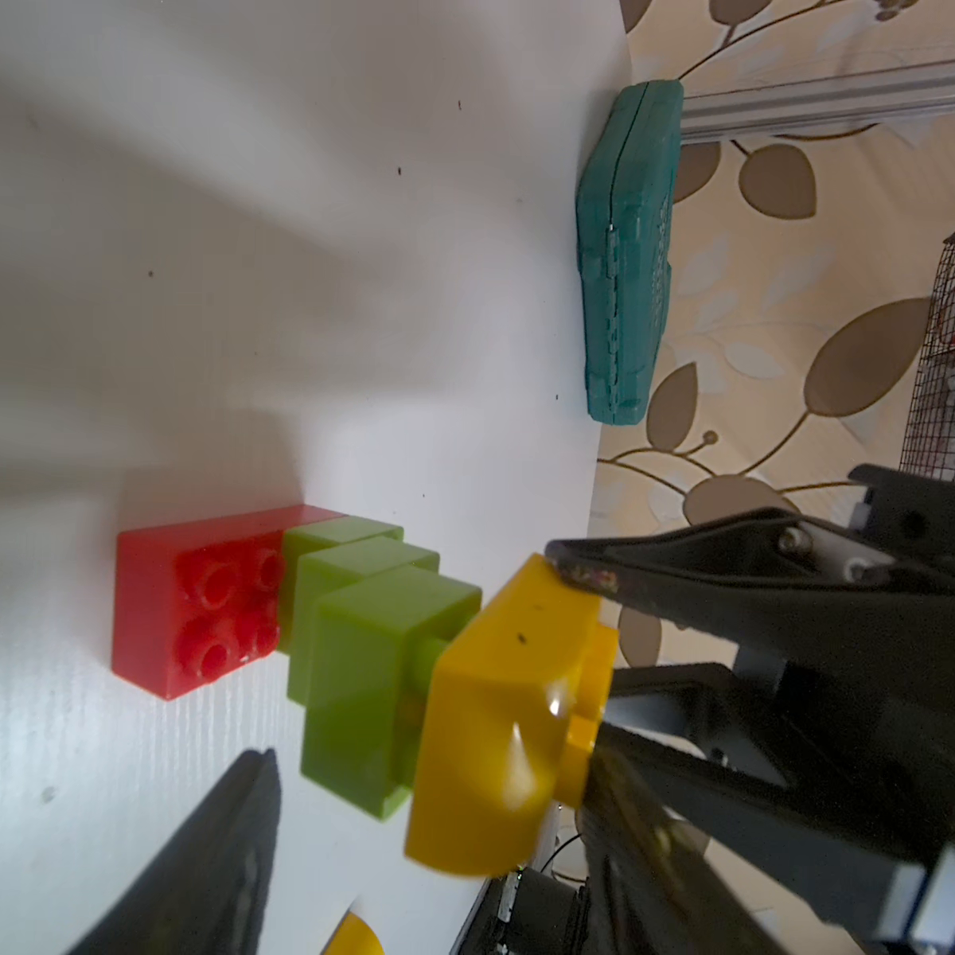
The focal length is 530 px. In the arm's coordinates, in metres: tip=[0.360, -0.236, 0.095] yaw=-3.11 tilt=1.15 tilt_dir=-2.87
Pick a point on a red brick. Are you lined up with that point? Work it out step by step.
Red brick: pixel (200, 613)
Going straight down, the gripper lands at: (195, 689)
Gap right in the image ≈ 0.005 m
Gap up in the image ≈ 0.015 m
Image right, in the arm's axes = (cos(yaw), sin(yaw)) = (cos(-3.11), sin(-3.11)) = (-1.000, -0.032)
Image up, in the arm's axes = (-sin(yaw), cos(yaw)) = (0.032, -1.000)
Move = gap right · image right + gap up · image up = 0.005 · (-1.000, -0.032) + 0.015 · (0.032, -1.000) = (-0.005, -0.015) m
New position = tip + move = (0.360, -0.236) + (-0.005, -0.015) = (0.355, -0.251) m
Length of the move = √((-0.005)² + (-0.015)²) = 0.016 m
Lined up (within 0.02 m)? 0.016 < 0.02, so yes
